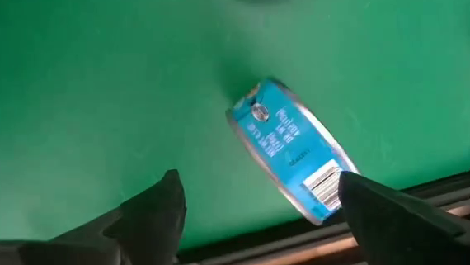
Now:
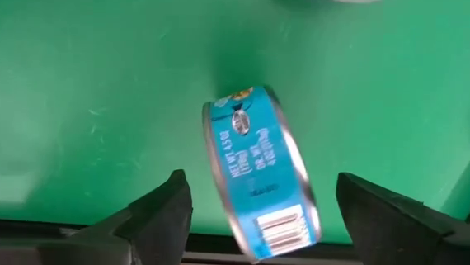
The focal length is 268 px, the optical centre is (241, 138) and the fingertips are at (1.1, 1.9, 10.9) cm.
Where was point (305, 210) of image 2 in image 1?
[339, 161]
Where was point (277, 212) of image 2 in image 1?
[317, 171]
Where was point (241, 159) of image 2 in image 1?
[272, 140]
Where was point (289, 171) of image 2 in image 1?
[313, 134]
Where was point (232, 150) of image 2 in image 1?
[262, 136]
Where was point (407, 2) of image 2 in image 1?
out of view
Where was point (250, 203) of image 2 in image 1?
[292, 171]
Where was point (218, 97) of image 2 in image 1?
[234, 101]
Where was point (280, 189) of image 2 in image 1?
[312, 151]
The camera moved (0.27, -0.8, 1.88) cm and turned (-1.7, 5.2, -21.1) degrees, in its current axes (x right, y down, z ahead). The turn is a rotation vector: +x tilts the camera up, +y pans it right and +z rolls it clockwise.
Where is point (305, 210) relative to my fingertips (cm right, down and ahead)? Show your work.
Match in image 1: (339, 161)
Lens distortion: small
Corrected for the turn = (339, 161) rotated by (1.7, -5.2, 21.1) degrees = (300, 181)
Parallax in y = 181 - 210 = -29 px
Pixels from centre = 181 - 138 = 43 px
Depth = (focal length · move down - pixels from centre · move ahead) / parallax = (268 · (-0.8) - 43 · 1.88) / (-29) = (-214.4 - 80.84) / (-29) = -295.24 / (-29) = 10.2 cm
Right of the camera = (x - centre x) · depth / focal length = (305 - 241) · 10.2 / 268 = 2.4 cm
Down from the camera = (y - centre y) · depth / focal length = (210 - 138) · 10.2 / 268 = 2.7 cm
Offset = (right, down, depth) - fingertips = (2.4, 2.7, 10.2) - (1.1, 1.9, 10.9) = (1.3, 0.8, -0.7) cm
Between the fingers? yes
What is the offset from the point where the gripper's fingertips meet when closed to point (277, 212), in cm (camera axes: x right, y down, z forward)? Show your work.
Match in image 1: (317, 171)
Lens distortion: small
Corrected for the turn = (317, 171) rotated by (1.7, -5.2, 21.1) degrees = (277, 183)
Parallax in y = 183 - 212 = -29 px
Pixels from centre = 183 - 138 = 45 px
Depth = (focal length · move down - pixels from centre · move ahead) / parallax = (268 · (-0.8) - 45 · 1.88) / (-29) = (-214.4 - 84.6) / (-29) = -299 / (-29) = 10.3 cm
Right of the camera = (x - centre x) · depth / focal length = (277 - 241) · 10.3 / 268 = 1.4 cm
Down from the camera = (y - centre y) · depth / focal length = (212 - 138) · 10.3 / 268 = 2.8 cm
Offset = (right, down, depth) - fingertips = (1.4, 2.8, 10.3) - (1.1, 1.9, 10.9) = (0.3, 0.9, -0.6) cm
Between the fingers? yes
